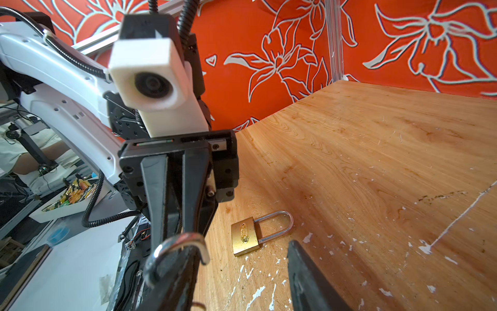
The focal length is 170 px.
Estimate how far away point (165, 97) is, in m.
0.11
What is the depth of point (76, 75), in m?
0.25
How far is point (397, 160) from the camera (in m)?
0.33
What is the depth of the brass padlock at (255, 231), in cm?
30.8
